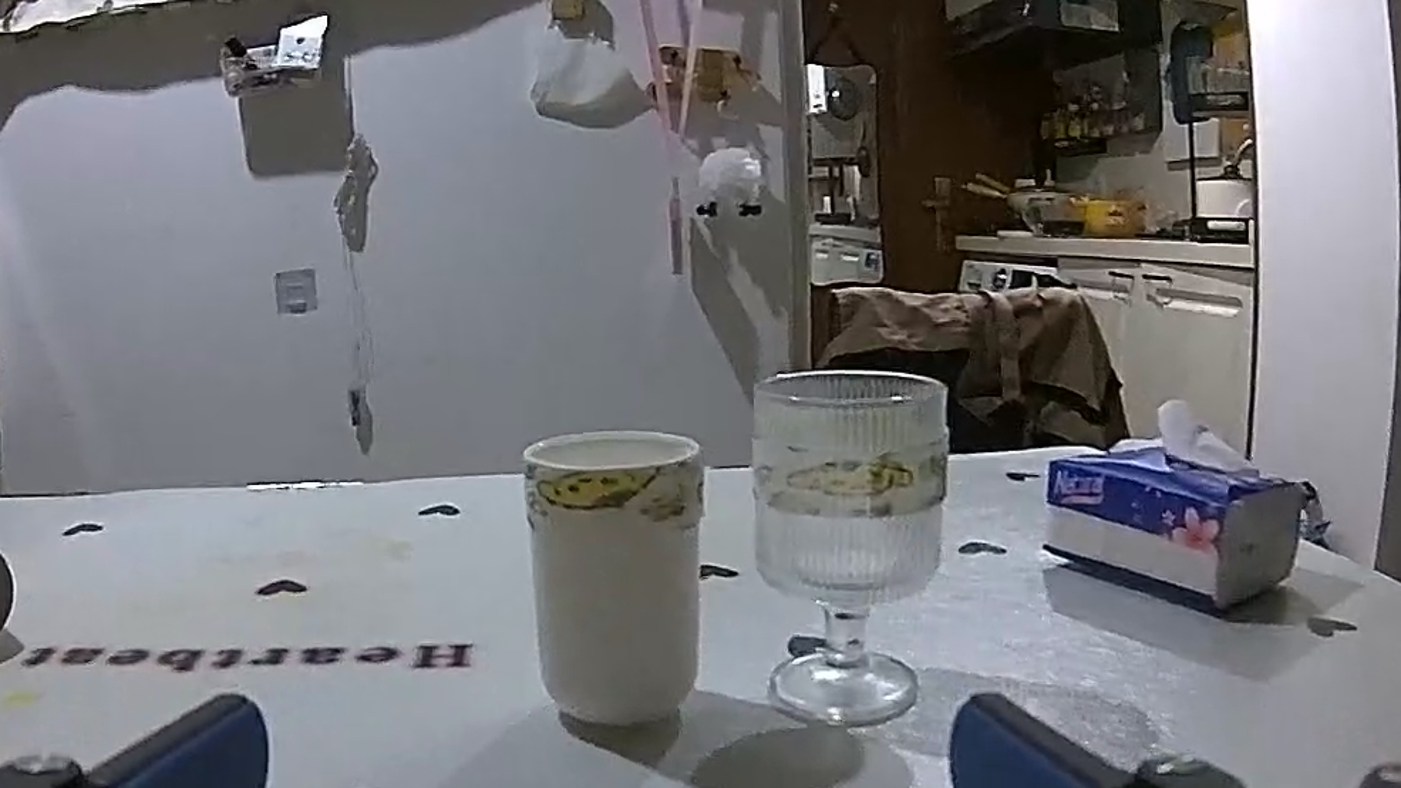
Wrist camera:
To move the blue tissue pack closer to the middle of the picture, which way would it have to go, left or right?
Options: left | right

left

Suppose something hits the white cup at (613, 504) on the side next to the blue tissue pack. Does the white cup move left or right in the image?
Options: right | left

left

